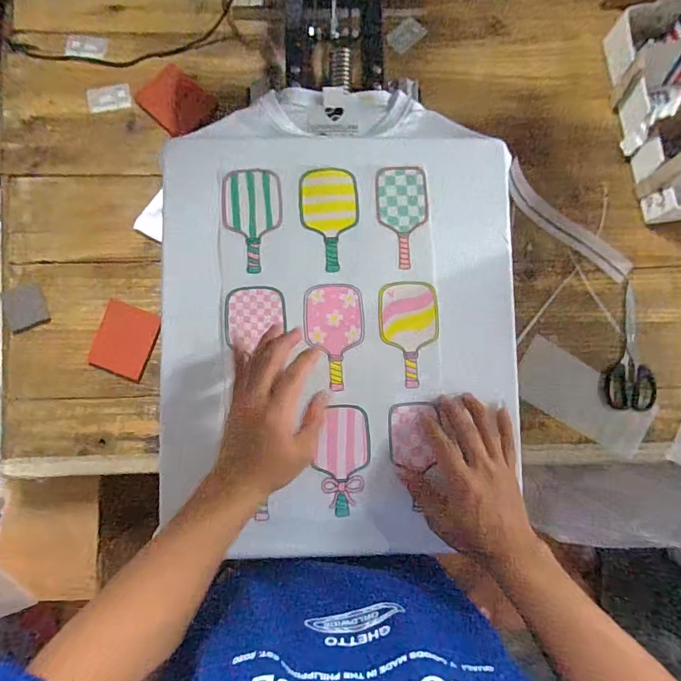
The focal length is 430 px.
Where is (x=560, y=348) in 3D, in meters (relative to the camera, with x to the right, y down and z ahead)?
(0.314, 0.013, 0.625)

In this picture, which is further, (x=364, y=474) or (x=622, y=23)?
(x=622, y=23)

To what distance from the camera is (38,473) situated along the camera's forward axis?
1.867 feet

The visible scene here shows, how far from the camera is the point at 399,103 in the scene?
0.561m

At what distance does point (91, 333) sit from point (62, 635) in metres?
0.393

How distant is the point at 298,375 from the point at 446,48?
587 mm

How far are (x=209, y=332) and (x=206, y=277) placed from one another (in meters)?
0.060

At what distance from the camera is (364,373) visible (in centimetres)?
47.2

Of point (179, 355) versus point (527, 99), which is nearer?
point (179, 355)

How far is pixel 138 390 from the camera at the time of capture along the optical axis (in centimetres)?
59.5

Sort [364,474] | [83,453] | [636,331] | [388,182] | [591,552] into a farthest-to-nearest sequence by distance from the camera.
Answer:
[591,552], [636,331], [83,453], [388,182], [364,474]

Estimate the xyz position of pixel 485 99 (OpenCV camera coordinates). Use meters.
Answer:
(0.215, -0.356, 0.672)

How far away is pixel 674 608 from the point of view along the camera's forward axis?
124.9 cm

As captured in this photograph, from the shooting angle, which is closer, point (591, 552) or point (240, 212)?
point (240, 212)

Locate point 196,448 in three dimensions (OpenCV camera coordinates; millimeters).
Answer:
(-153, 115, 453)

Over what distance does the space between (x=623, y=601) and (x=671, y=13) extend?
1.544 metres

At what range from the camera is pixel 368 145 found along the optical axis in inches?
20.95

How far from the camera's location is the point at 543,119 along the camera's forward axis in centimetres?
65.7

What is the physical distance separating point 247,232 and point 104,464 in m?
0.380

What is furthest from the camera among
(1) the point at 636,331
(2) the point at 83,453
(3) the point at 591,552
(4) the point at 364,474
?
(3) the point at 591,552

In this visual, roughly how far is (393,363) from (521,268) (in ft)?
0.973

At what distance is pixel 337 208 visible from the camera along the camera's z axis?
49.3cm

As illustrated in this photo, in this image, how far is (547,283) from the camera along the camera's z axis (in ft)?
2.086
